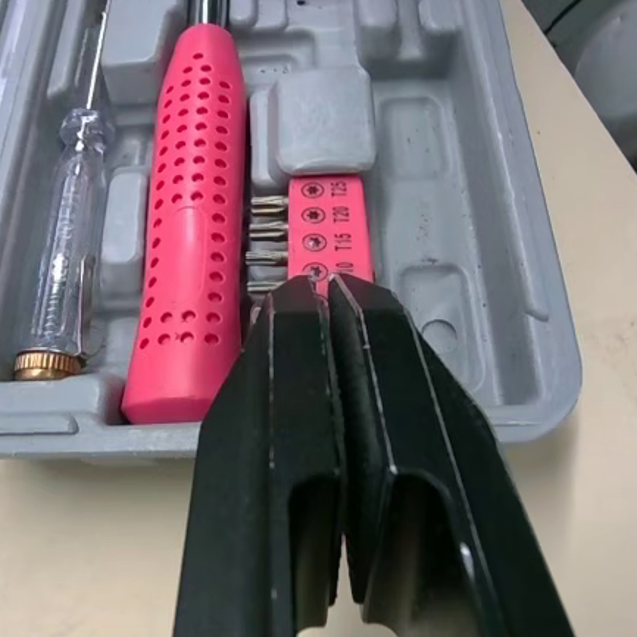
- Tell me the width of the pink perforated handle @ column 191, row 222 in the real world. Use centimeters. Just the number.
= 2.1
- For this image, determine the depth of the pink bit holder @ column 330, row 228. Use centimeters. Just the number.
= 12.2
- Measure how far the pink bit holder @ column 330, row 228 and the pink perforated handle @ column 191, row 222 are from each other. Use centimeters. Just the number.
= 2.9
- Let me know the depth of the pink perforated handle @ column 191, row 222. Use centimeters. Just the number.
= 12.1
